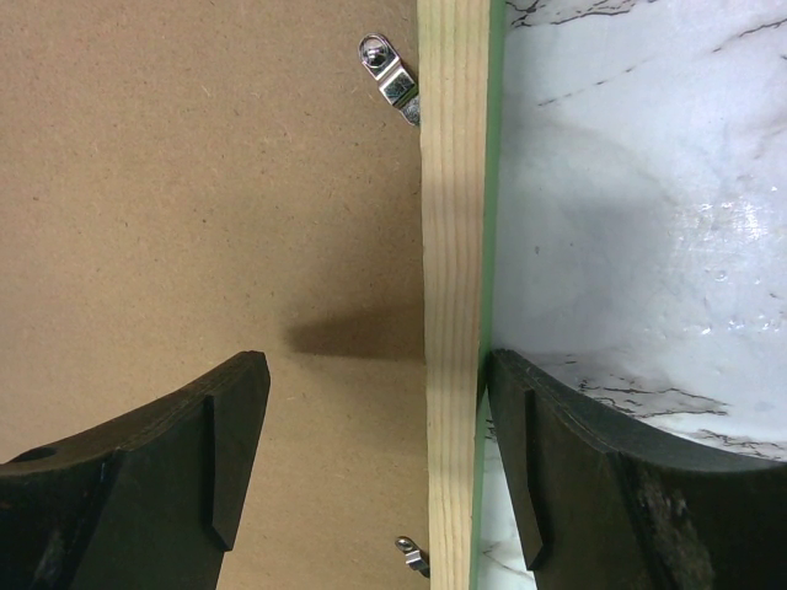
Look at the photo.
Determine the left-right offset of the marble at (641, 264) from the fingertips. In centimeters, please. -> 7.0 centimeters right or so.
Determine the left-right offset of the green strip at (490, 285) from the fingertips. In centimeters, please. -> 3.2 centimeters right or so.
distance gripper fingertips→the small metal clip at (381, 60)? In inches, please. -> Distance is 3.3 inches.
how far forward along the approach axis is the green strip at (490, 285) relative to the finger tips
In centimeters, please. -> About 0.8 centimeters along the axis.
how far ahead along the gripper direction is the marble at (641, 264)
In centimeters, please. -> Roughly 0.5 centimeters ahead of the tips.
